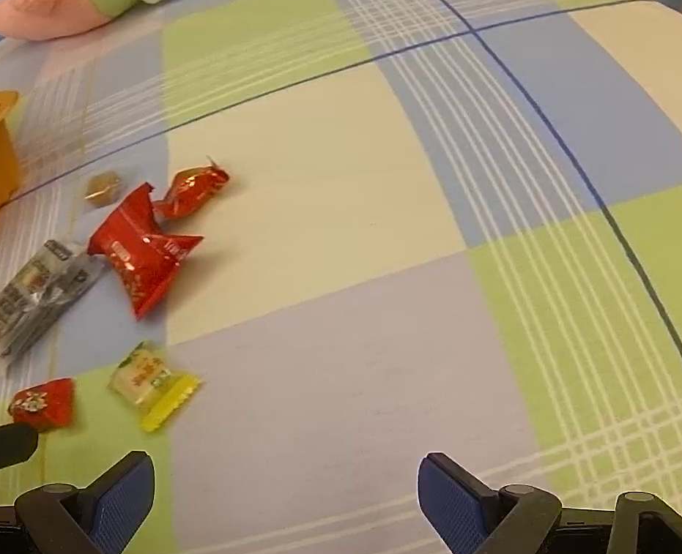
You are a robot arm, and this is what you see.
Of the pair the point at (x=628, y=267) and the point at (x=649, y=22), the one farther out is the point at (x=649, y=22).
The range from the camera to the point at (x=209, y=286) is 0.263 m.
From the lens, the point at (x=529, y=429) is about 0.190 m away.
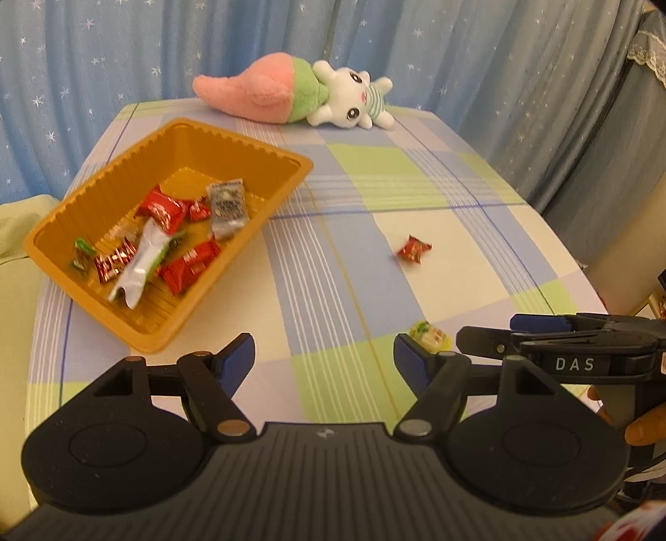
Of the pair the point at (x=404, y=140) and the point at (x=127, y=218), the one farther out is the point at (x=404, y=140).
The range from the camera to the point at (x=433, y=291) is 0.340 m.
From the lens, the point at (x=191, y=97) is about 0.623 m away.
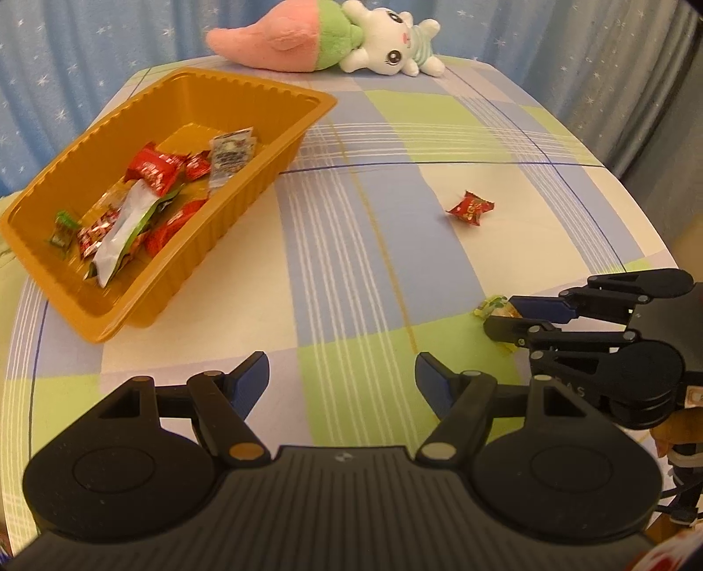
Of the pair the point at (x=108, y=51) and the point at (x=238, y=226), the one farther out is the point at (x=108, y=51).
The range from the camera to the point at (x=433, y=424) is 0.184 m.
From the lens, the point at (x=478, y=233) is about 0.277 m away.
